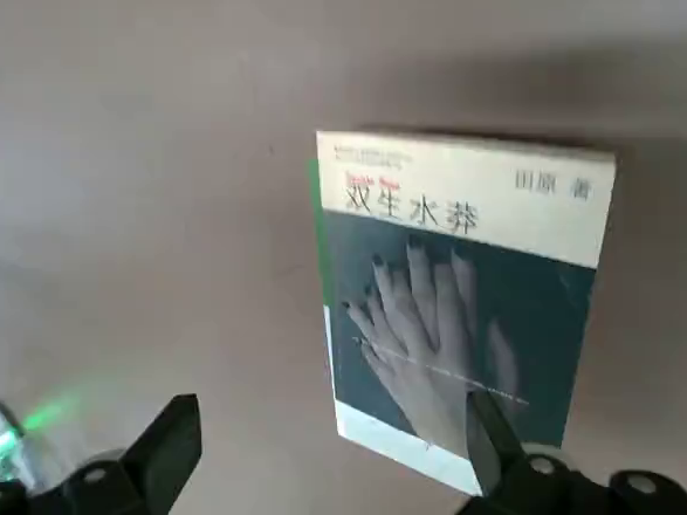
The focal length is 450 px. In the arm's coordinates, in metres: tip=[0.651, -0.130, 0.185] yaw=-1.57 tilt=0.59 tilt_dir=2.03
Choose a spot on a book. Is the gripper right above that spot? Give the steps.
Book: at (465, 303)
Spot straight below the gripper: (461, 263)
Error right in the image ≈ 0.003 m
Error up in the image ≈ -0.026 m
Image right, in the arm's axes = (cos(yaw), sin(yaw)) = (cos(-1.57), sin(-1.57)) = (0.001, -1.000)
Image up, in the arm's axes = (-sin(yaw), cos(yaw)) = (1.000, 0.001)
Move = error right × image right + error up × image up = 0.003 × (0.001, -1.000) + (-0.026) × (1.000, 0.001) = (-0.026, -0.003) m
New position = tip + move = (0.651, -0.130) + (-0.026, -0.003) = (0.625, -0.133) m
Distance to move = √((-0.026)² + (-0.003)²) = 0.026 m
Lined up (within 0.02 m)? 0.026 ≥ 0.02, so no
